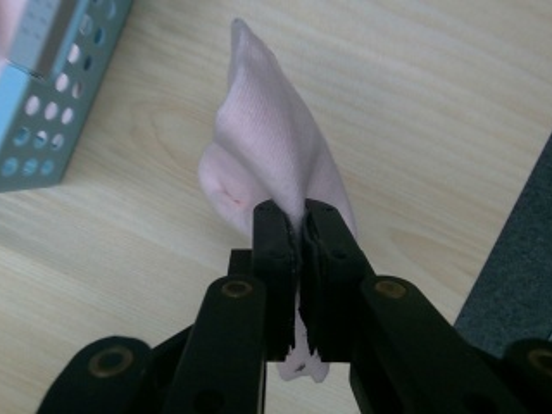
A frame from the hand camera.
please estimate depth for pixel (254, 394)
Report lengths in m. 0.049m.
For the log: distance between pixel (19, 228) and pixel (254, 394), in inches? 9.1in.
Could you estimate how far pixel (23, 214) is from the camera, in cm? 22.1cm.
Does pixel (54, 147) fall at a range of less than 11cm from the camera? No.
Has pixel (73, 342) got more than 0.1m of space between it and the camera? Yes.
